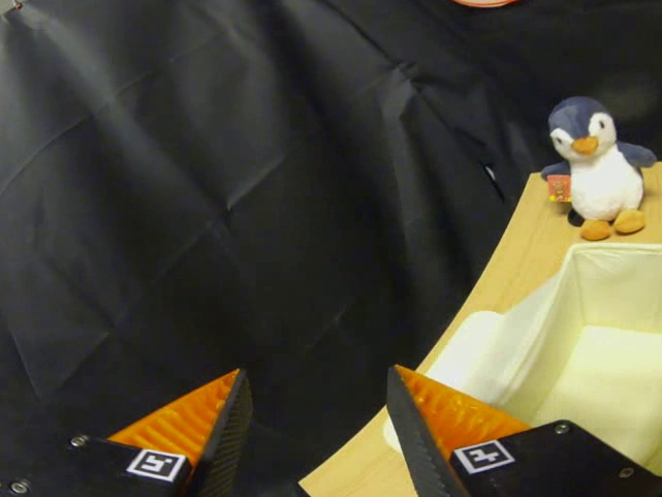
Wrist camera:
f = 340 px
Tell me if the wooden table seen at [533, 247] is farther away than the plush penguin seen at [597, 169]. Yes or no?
yes
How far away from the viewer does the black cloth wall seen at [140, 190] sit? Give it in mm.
approximately 628 millimetres
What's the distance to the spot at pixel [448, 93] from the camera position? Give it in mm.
approximately 778 millimetres
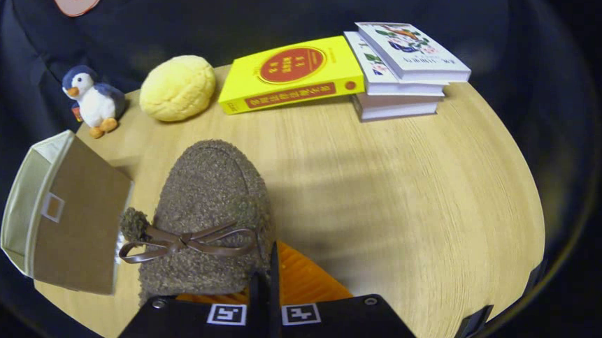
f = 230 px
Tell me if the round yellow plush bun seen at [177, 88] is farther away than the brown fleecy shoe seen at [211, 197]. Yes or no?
yes
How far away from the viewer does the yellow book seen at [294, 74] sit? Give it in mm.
approximately 377 millimetres
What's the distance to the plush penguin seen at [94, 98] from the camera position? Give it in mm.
approximately 380 millimetres
